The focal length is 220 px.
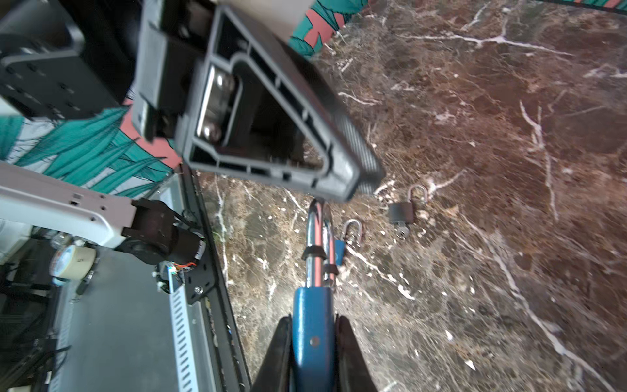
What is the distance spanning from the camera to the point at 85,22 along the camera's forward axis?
0.436 ft

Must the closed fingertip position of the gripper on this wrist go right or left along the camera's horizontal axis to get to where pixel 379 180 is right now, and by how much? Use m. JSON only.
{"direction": "right", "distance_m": 0.034}

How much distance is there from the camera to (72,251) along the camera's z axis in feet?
1.99

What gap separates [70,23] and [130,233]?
277 millimetres

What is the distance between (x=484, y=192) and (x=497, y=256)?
0.08 metres

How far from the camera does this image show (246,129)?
0.11 meters

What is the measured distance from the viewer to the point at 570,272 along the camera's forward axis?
224 millimetres

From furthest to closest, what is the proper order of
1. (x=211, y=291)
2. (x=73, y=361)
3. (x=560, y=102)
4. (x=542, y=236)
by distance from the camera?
(x=73, y=361) → (x=211, y=291) → (x=560, y=102) → (x=542, y=236)

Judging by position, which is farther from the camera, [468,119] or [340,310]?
[468,119]

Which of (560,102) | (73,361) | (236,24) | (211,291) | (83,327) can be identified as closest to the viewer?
(236,24)

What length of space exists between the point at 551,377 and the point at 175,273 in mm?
578

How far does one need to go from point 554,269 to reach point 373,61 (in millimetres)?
446

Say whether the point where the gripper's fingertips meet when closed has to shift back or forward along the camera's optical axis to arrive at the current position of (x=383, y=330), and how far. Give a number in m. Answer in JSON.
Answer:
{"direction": "forward", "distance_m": 0.179}

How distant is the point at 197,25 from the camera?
0.09 meters

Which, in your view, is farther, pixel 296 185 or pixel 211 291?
pixel 211 291

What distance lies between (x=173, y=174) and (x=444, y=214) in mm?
686

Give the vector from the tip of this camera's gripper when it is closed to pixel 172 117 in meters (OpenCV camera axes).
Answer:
(-0.065, -0.089, 0.011)

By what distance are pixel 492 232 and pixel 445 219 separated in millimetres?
51

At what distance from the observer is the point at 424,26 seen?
0.45 m

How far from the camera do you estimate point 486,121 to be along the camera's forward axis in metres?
0.32

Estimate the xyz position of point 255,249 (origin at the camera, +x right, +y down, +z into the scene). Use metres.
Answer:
(-0.102, 0.081, 0.409)

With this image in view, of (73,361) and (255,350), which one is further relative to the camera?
(73,361)

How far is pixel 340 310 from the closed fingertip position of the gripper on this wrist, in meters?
0.23

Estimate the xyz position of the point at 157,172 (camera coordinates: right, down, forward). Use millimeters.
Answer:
(-454, -84, 652)

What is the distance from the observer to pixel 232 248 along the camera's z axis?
43.5cm

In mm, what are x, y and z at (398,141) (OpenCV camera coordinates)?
(149, -97, 372)

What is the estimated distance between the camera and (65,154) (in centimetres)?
51.8
